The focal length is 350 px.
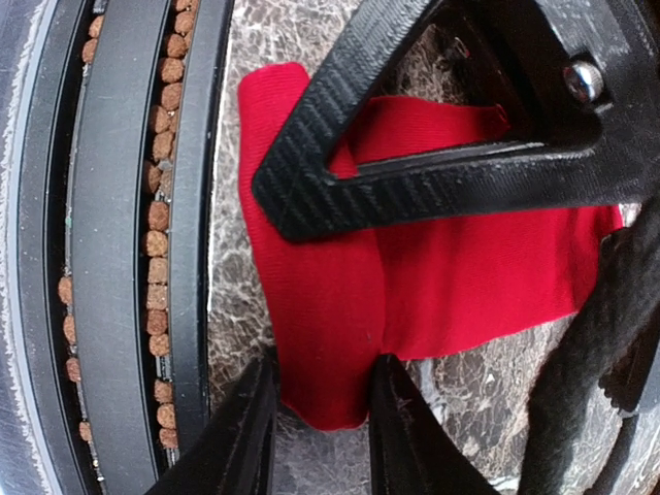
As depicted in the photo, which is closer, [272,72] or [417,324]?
[272,72]

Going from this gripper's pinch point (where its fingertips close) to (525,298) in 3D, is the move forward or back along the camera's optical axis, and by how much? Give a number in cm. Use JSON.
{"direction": "forward", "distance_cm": 2.7}

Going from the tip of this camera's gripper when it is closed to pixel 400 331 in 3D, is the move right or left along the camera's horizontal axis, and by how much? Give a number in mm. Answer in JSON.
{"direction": "right", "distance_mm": 22}

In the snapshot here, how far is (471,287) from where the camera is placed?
102mm

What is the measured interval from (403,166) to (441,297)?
53mm

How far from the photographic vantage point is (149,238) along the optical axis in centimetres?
9.2

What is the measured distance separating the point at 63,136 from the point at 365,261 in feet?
0.30

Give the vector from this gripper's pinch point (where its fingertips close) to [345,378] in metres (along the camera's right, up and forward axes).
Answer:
(0.005, -0.002, 0.002)

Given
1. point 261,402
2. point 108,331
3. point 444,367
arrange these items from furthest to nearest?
point 444,367 > point 108,331 > point 261,402

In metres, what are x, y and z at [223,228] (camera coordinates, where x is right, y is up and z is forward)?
(-0.026, 0.005, 0.092)

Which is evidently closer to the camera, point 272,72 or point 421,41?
point 272,72

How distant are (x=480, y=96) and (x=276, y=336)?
0.332 feet

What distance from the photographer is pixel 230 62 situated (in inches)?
3.47

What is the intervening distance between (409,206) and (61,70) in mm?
104

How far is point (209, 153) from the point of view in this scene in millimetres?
89

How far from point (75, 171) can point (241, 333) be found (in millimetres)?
66

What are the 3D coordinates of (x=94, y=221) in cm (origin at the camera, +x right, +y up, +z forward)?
(-6.2, 0.7, 8.3)

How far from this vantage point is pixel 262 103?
0.07m

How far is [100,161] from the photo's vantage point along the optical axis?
82mm

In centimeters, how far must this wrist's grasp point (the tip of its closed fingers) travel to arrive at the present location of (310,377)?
0.4

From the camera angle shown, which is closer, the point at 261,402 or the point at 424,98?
the point at 261,402

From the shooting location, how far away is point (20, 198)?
0.08 metres

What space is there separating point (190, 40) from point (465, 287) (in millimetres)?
110

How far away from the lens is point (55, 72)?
7.5 cm

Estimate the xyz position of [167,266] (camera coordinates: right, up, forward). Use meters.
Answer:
(-0.041, -0.005, 0.089)

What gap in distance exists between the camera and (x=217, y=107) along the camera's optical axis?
0.09 metres

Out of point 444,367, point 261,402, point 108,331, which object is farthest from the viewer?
point 444,367
